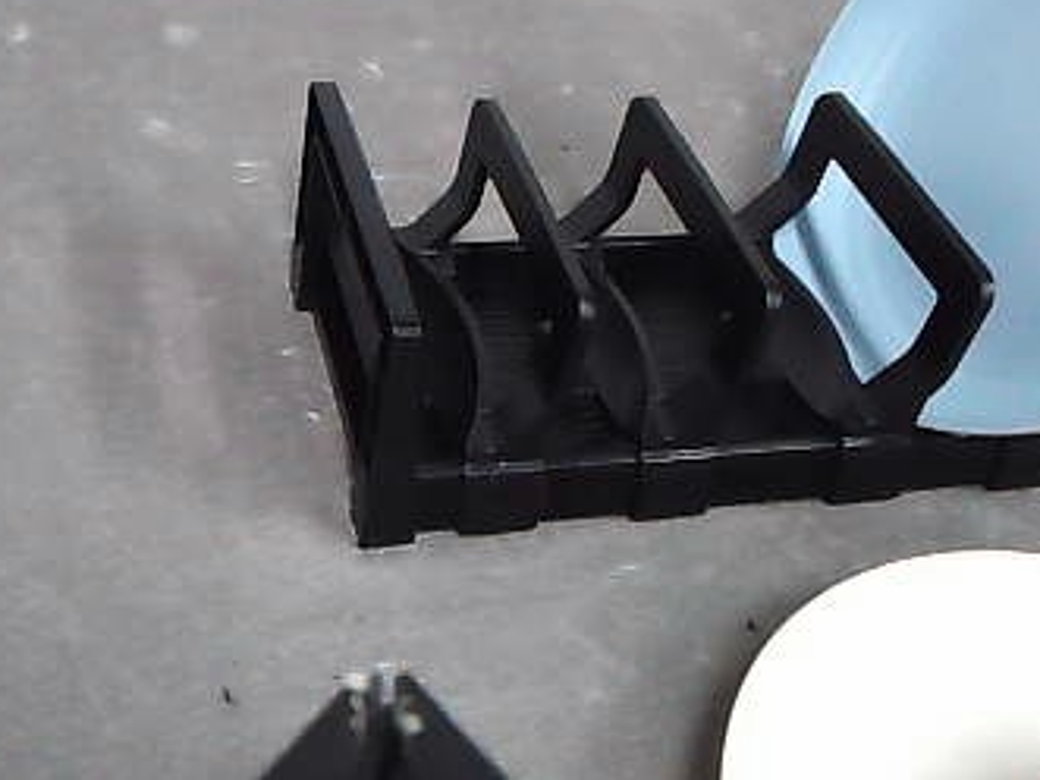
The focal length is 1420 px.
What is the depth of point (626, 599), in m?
0.390
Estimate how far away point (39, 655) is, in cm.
35.3
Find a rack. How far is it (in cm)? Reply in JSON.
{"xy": [570, 369], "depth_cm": 37.9}
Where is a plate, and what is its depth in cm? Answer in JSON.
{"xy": [900, 724], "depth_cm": 35.5}
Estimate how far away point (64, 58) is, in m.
0.558
